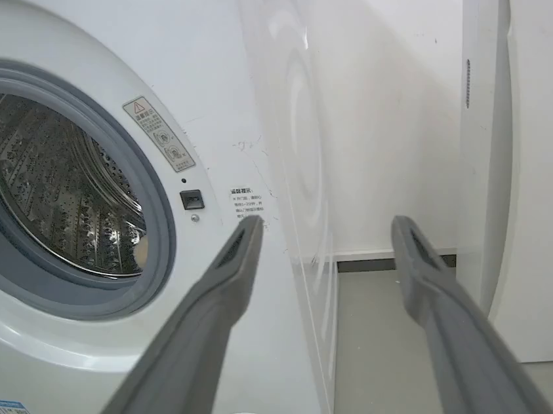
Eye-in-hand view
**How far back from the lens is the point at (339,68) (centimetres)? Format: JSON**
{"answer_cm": 74.7}

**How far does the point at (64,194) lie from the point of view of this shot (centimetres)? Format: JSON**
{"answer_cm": 75.1}

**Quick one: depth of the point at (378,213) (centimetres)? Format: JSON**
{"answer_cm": 86.6}

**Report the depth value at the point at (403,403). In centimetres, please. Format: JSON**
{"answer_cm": 57.2}

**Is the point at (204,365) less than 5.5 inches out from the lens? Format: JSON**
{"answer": true}

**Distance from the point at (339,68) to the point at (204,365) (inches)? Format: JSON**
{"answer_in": 30.9}

